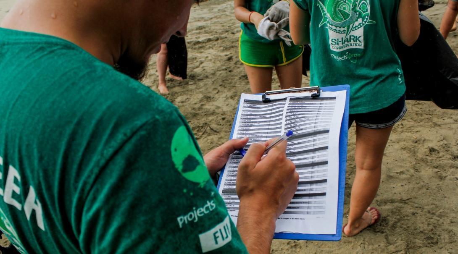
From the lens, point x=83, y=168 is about 712 mm away.
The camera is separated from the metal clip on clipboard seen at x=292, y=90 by 1290 mm.
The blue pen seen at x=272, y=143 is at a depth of 1068 mm.
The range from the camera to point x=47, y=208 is 744 mm.
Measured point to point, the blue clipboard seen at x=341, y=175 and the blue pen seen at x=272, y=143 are 142 mm apart.
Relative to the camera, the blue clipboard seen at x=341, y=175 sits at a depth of 1052 mm.
